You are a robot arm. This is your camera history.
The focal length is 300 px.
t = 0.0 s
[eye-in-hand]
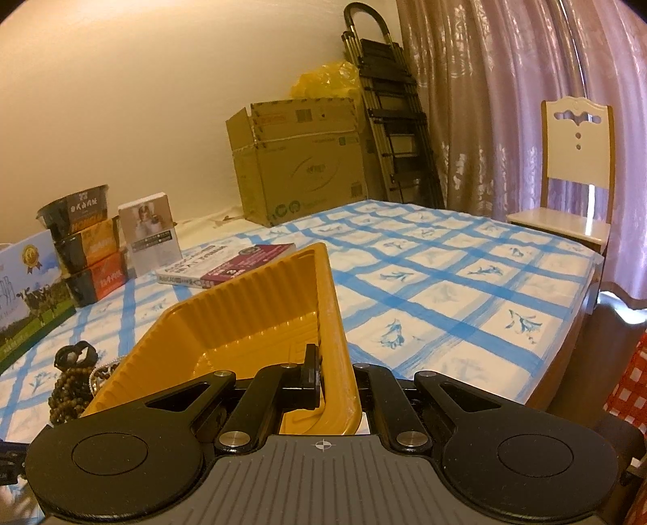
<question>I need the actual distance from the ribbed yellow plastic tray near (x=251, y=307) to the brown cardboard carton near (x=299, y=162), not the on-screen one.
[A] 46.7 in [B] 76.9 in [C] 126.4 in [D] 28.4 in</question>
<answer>D</answer>
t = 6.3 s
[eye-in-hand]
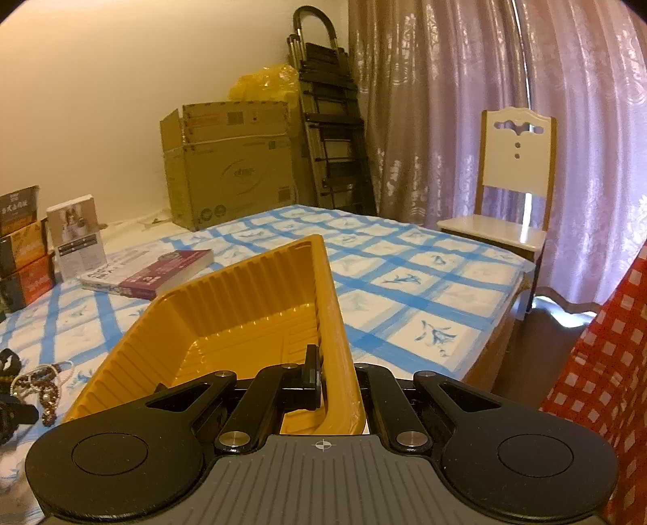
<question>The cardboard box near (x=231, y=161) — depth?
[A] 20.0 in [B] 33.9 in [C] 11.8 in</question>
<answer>B</answer>
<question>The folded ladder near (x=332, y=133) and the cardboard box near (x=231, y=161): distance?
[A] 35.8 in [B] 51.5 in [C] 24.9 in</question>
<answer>A</answer>
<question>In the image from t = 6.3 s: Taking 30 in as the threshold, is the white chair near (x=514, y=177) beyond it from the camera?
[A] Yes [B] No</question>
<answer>A</answer>
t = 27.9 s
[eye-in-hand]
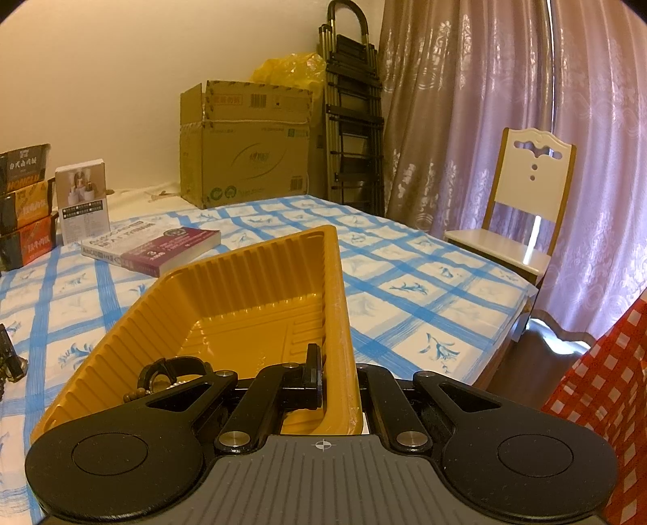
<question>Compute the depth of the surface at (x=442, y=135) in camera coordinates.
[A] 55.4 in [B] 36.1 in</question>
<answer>A</answer>
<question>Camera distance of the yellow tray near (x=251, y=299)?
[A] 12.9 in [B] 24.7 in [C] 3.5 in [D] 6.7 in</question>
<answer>A</answer>
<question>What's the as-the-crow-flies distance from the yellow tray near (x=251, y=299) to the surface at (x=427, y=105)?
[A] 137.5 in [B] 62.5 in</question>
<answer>B</answer>
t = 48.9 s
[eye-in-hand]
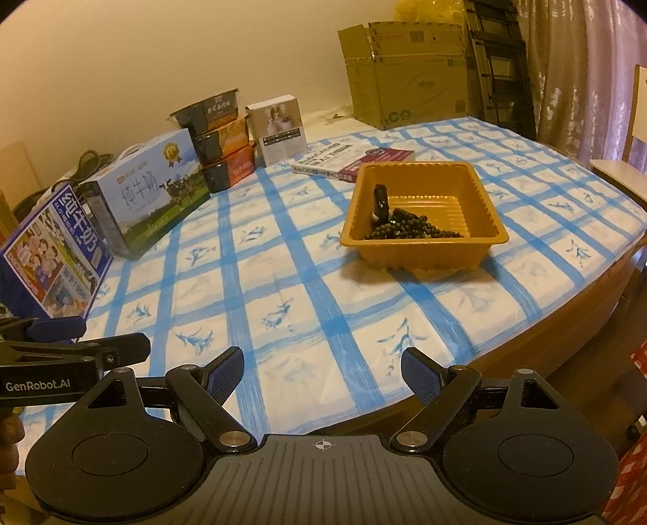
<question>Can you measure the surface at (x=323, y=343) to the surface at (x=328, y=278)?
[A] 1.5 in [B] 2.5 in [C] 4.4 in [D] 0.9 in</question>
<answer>C</answer>
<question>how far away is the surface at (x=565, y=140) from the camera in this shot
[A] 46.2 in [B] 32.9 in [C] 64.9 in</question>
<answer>A</answer>
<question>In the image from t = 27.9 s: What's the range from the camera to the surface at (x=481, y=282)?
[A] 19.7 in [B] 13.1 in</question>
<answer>A</answer>
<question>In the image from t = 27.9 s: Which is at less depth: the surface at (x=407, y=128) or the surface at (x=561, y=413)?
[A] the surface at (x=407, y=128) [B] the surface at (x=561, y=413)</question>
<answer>B</answer>
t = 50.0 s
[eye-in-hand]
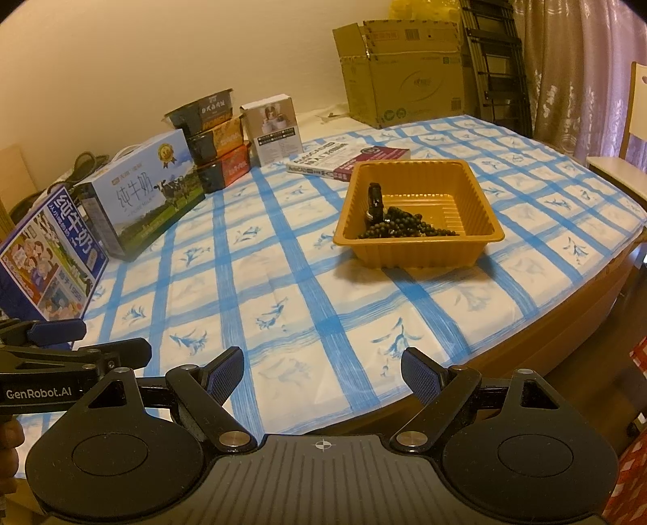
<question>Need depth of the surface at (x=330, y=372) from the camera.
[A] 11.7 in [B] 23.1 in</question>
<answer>A</answer>
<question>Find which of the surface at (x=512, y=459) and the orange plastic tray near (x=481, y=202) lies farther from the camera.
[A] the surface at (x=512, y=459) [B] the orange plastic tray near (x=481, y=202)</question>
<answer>B</answer>
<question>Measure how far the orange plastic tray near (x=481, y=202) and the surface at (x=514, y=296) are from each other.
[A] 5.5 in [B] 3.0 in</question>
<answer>A</answer>
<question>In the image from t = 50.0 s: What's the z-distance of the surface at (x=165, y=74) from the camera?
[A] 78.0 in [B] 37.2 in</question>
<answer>B</answer>
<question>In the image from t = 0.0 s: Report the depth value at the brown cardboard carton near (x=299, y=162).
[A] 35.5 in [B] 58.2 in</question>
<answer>A</answer>
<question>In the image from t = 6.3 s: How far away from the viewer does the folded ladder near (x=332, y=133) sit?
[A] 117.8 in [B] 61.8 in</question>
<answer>B</answer>
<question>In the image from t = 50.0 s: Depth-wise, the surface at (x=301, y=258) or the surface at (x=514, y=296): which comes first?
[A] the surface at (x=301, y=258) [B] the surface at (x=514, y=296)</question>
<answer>B</answer>
